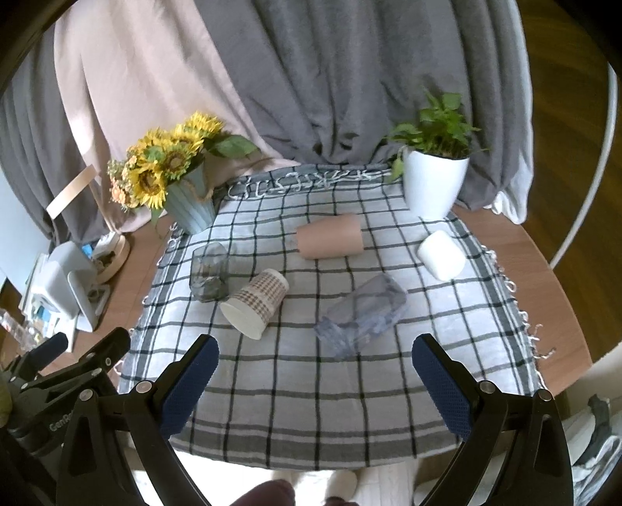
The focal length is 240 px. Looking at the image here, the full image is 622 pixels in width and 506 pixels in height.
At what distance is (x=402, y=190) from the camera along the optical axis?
541 mm

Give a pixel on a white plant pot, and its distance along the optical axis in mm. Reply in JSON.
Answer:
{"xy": [433, 187], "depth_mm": 403}

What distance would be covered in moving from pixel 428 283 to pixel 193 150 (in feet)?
1.579

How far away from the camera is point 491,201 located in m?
0.446

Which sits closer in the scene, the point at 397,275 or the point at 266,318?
the point at 266,318

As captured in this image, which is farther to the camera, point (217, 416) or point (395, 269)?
point (395, 269)

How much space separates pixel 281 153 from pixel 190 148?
0.972 ft

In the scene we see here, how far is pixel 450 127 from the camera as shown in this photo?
30.1 cm

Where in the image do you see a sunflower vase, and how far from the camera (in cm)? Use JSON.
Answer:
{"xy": [190, 206], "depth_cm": 46.9}

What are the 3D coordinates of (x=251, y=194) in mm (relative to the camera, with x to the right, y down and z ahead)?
(-167, -195, 599)

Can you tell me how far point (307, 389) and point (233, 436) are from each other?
121 millimetres

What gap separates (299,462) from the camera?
217mm

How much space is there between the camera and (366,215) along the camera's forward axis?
0.495 m

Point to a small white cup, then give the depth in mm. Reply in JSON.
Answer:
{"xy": [441, 255], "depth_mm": 336}

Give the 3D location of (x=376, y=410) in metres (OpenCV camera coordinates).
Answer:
(0.077, 0.176, 0.252)

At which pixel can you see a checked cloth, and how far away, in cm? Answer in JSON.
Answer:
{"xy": [311, 389], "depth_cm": 28.2}

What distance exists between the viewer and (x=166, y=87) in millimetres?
367

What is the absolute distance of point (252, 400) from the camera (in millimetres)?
278

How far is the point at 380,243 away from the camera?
1.432 ft

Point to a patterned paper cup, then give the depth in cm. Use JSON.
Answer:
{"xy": [257, 299], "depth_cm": 31.8}

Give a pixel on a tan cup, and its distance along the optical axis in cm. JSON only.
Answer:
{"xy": [331, 235], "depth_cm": 38.6}

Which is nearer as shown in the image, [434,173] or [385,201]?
[434,173]

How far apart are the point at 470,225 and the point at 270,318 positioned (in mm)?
457
